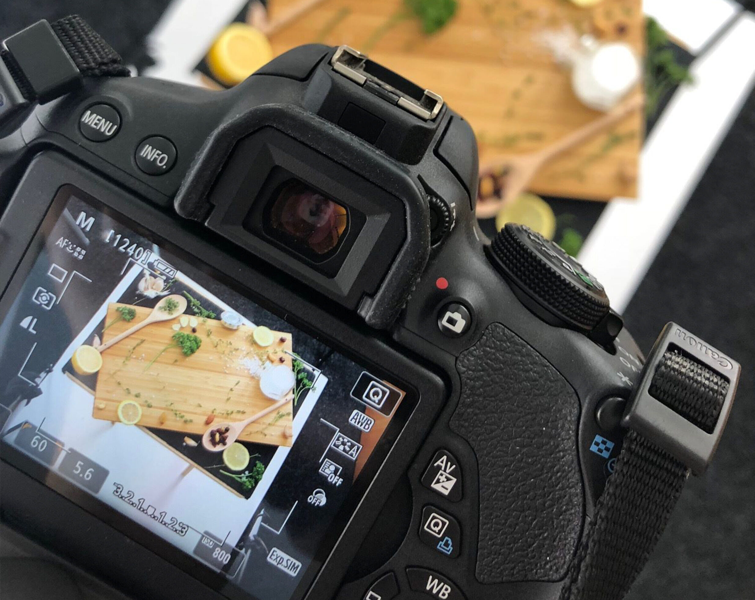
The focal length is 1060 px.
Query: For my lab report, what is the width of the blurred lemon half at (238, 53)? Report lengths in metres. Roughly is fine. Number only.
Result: 0.06
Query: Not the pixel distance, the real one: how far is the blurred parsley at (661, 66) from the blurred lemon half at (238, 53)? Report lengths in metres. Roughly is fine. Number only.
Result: 0.42
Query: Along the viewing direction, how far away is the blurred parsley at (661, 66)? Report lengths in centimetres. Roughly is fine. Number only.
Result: 107
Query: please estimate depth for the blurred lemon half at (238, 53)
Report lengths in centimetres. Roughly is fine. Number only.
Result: 99
